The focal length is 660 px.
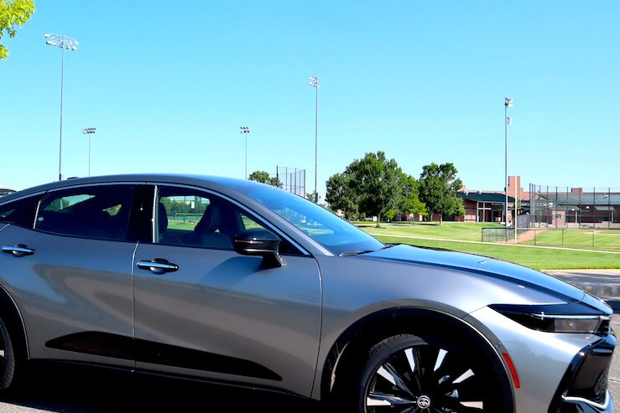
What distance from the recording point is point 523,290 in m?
3.63

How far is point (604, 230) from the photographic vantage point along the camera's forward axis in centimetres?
6551

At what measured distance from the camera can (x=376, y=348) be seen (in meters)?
3.55

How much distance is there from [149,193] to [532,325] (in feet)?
7.91

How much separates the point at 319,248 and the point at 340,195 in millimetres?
67392

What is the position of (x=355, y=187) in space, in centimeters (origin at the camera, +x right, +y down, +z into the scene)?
(454, -197, 6905)

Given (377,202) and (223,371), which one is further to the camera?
(377,202)

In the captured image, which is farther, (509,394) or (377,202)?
(377,202)

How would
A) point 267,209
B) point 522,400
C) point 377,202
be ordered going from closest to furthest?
point 522,400 < point 267,209 < point 377,202

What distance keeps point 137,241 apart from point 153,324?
56cm

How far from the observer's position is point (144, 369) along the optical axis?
12.9 ft

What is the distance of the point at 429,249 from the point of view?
4667mm

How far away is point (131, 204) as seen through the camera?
4264 mm

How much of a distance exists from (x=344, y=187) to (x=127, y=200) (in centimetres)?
6610

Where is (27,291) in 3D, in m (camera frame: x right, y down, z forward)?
(-1.86, 0.56, 4.18)

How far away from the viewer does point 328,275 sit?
3.70 metres

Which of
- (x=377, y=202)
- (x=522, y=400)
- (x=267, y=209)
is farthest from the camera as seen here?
(x=377, y=202)

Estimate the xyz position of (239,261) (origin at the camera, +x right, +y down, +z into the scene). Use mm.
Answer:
(-414, 325, 3846)

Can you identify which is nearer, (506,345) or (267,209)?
(506,345)

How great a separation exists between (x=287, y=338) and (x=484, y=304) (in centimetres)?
105

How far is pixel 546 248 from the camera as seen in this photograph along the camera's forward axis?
123ft

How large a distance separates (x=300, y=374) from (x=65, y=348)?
157 cm

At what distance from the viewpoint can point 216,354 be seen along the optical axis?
3778 millimetres
